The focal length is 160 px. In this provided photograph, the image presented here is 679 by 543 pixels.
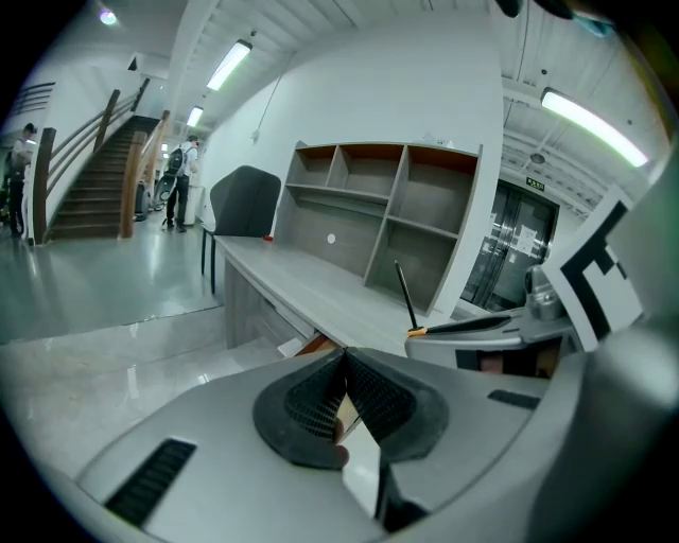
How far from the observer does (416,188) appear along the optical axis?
0.562 metres

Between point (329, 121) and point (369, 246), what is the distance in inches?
32.08

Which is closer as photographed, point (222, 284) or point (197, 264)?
point (222, 284)

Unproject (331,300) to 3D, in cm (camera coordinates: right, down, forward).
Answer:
(-2.6, 8.0, 41.6)

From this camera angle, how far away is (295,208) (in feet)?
2.980

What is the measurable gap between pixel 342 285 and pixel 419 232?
1.181 feet

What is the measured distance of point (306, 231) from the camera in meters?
0.905

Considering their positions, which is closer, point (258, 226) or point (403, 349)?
point (403, 349)

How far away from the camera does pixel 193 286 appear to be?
0.882 metres

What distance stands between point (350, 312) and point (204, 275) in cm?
131.6

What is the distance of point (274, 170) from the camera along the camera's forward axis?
1069 millimetres

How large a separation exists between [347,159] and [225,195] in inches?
25.26

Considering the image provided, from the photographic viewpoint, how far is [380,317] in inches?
15.72

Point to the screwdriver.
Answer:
(407, 296)

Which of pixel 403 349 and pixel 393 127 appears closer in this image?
pixel 403 349

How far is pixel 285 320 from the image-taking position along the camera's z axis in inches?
33.09

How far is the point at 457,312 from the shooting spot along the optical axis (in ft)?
7.665

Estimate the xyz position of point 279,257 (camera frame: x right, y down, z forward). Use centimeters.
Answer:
(-26.0, -5.6, 64.8)

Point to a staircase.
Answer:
(89,191)
